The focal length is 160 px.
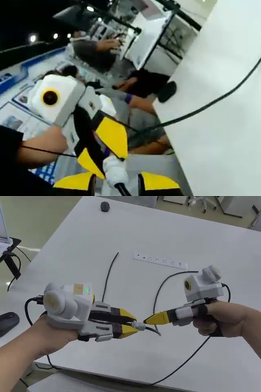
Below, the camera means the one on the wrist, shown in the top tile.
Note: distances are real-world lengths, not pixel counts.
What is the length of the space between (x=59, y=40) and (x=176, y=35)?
314.1 centimetres

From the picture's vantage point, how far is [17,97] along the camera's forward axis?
5.409ft

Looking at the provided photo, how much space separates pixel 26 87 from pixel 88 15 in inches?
54.31

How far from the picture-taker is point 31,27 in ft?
8.530

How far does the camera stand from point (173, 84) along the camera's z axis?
1.790 feet

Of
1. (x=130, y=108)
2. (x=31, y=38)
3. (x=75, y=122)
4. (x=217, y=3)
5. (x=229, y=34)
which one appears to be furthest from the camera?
(x=31, y=38)

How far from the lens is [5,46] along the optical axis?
2058 millimetres

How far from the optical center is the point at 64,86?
7.61 inches

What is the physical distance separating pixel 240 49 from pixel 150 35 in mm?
407

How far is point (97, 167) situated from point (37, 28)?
3.689 meters

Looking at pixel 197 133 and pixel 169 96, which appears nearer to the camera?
pixel 197 133

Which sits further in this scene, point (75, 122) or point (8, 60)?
point (8, 60)

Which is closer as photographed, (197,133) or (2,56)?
(197,133)

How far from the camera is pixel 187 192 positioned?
313 mm

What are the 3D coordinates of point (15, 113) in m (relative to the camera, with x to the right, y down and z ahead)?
(-1.291, 0.175, 1.446)

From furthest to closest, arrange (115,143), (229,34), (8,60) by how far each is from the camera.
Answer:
1. (8,60)
2. (229,34)
3. (115,143)

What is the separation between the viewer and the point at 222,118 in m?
0.312

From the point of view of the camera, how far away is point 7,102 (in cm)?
148.3

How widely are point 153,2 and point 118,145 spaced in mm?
533

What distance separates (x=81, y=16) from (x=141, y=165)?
1.321 meters

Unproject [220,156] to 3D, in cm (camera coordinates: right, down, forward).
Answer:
(18.4, 11.6, 26.8)

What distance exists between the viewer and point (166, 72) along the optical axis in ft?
6.060

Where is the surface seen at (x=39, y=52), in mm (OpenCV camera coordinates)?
(-2076, -1072, 3117)
